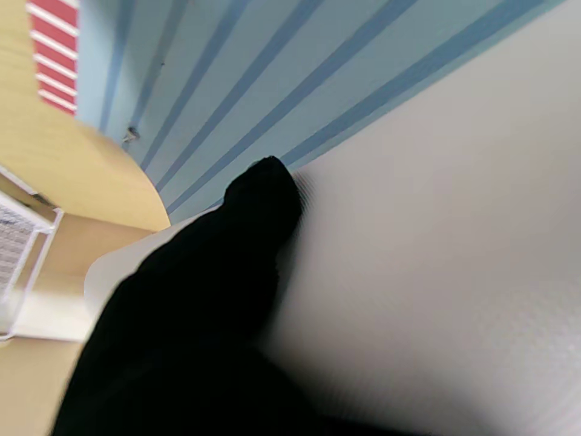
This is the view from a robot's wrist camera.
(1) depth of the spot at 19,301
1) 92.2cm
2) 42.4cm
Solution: 2
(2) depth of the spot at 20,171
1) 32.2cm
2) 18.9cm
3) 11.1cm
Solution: 1
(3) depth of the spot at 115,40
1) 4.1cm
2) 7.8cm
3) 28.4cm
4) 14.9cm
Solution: 4
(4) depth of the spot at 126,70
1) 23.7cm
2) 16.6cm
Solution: 2
